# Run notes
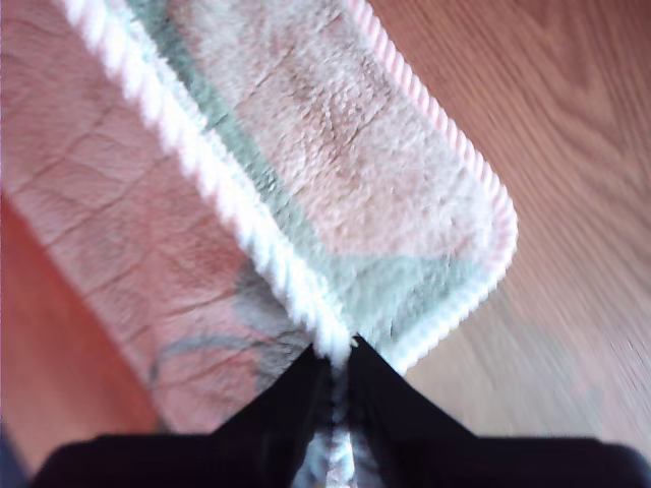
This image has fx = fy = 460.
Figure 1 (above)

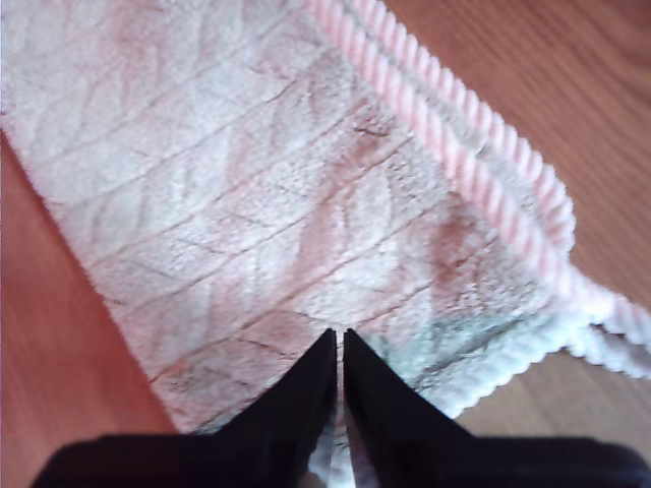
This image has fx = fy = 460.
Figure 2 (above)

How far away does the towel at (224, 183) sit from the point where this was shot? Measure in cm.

About 15.7 cm from the camera.

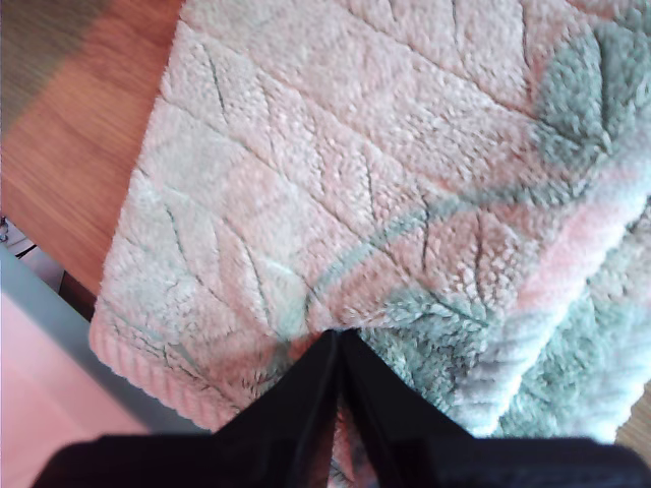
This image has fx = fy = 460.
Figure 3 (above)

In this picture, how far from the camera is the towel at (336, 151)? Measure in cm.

Close to 11.7 cm.

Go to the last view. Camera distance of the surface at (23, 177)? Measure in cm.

Looks like 18.9 cm.

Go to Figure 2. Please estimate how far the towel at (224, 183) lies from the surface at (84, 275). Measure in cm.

About 6.5 cm apart.

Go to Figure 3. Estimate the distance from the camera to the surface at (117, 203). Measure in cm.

Looks like 16.7 cm.

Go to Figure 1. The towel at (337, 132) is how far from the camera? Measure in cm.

That's 18.5 cm.

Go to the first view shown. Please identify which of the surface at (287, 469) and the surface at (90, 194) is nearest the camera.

The surface at (287, 469) is nearer.

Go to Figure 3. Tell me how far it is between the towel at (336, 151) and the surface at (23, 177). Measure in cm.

Roughly 14.6 cm.

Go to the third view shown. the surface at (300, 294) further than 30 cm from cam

No

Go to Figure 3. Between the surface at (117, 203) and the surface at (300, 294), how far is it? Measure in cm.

Estimated: 8.5 cm.

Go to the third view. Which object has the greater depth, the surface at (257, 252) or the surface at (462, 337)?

Probably the surface at (257, 252).

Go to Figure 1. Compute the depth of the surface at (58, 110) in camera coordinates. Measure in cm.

Somewhere near 17.2 cm.

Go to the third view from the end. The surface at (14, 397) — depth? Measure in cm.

Depth: 17.2 cm.

